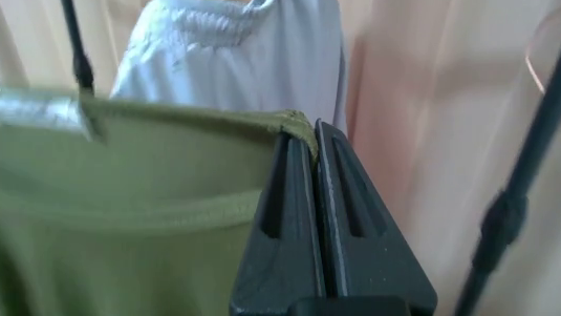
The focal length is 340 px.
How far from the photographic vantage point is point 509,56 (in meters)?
0.497

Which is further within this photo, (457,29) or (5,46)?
(5,46)

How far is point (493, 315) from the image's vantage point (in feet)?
2.273

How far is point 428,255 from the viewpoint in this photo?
712mm

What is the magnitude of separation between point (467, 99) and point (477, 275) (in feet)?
0.963

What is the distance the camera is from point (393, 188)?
0.682m

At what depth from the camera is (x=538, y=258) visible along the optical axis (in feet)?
1.962

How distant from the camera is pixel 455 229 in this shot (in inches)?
25.89

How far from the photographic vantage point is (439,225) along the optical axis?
0.670m

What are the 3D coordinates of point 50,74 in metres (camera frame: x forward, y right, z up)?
(0.999, -0.682, 0.250)

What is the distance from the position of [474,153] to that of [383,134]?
0.159 m

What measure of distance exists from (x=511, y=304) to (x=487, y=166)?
0.304 metres

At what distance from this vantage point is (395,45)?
563 millimetres

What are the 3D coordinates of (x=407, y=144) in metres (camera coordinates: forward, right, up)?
(0.630, 0.238, 0.026)

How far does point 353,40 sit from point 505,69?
24.4cm

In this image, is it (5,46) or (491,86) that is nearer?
(491,86)

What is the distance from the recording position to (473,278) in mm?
402

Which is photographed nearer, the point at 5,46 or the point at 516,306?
the point at 516,306

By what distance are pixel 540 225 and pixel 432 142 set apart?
0.227 m

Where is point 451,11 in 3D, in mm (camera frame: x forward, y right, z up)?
(505, 263, 226)

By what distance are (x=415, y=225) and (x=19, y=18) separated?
1172 millimetres
